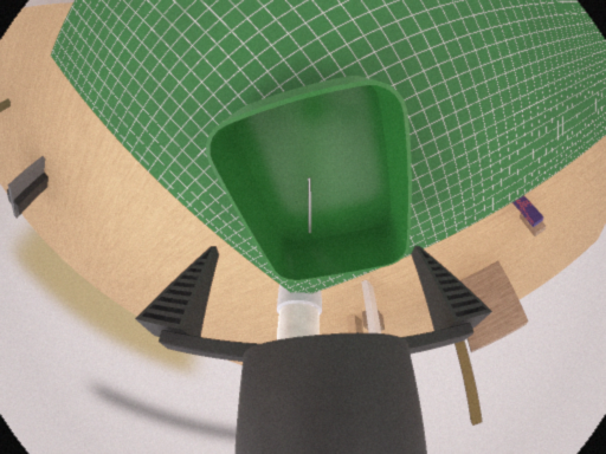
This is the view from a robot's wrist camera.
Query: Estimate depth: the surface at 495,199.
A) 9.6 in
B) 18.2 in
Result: A
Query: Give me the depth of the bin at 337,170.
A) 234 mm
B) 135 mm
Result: A
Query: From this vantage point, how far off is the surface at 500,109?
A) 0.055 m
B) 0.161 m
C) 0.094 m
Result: B
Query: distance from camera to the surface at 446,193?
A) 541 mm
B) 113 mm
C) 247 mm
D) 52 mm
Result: C
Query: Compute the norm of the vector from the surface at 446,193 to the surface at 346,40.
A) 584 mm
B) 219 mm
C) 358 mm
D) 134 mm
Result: B
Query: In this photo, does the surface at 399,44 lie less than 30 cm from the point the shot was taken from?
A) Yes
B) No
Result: A
